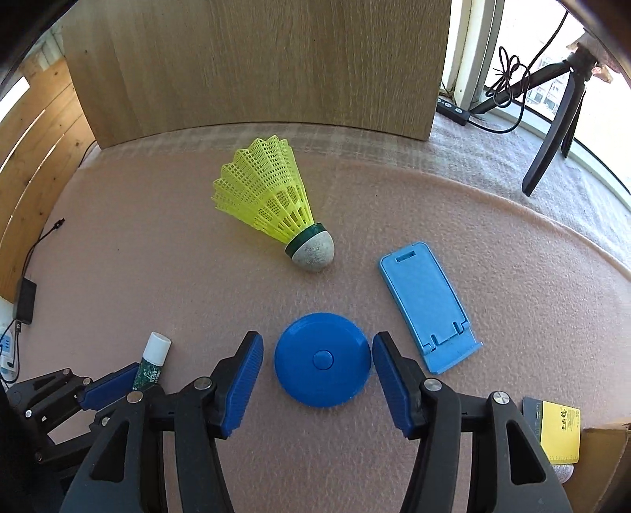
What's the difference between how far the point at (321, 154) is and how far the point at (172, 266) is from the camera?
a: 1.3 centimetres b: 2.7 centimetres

b

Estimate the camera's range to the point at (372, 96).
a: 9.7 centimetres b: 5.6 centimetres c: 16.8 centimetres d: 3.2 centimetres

c

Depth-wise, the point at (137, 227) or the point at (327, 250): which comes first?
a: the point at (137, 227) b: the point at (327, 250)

b

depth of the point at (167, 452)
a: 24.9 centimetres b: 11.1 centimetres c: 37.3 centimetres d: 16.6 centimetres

b

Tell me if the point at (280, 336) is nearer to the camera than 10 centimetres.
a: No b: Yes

a

